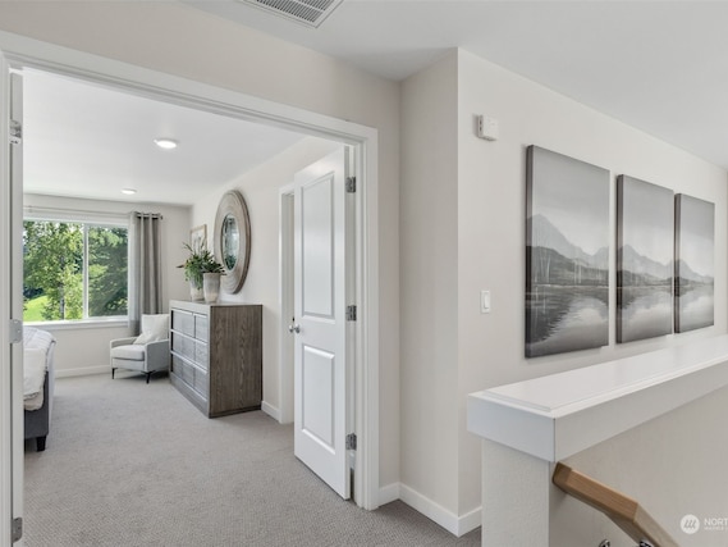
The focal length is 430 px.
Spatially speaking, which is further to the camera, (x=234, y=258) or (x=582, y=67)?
(x=234, y=258)

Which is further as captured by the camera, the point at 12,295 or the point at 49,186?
the point at 49,186

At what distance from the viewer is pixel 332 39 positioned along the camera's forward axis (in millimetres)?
2098

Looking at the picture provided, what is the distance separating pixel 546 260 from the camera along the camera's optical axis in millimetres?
2538

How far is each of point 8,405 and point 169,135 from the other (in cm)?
260

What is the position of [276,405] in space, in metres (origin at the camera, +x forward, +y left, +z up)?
(3.95, 0.79, -1.20)

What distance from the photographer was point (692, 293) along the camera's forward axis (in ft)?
12.8

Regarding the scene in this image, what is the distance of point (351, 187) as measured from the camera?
2.48 m

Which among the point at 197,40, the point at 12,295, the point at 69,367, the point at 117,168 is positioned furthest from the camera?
the point at 69,367

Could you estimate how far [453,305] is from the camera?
7.12 ft

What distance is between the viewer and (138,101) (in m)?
2.89

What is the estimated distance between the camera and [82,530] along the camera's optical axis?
219 cm

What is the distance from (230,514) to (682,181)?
4.41m

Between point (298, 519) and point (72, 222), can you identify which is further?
point (72, 222)

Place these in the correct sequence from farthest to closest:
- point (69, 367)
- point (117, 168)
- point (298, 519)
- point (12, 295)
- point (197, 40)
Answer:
point (69, 367) → point (117, 168) → point (298, 519) → point (197, 40) → point (12, 295)

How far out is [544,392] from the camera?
97 cm

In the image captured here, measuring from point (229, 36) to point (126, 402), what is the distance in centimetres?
396

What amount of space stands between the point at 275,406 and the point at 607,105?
3.55 metres

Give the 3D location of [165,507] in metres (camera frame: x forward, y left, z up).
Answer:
(2.40, 1.10, -1.30)

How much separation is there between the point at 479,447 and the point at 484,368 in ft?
1.32

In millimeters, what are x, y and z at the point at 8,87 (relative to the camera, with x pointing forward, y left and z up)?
(1506, 1234, 644)

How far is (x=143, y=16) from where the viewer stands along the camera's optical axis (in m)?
1.76

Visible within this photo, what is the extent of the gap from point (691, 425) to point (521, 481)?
0.86m
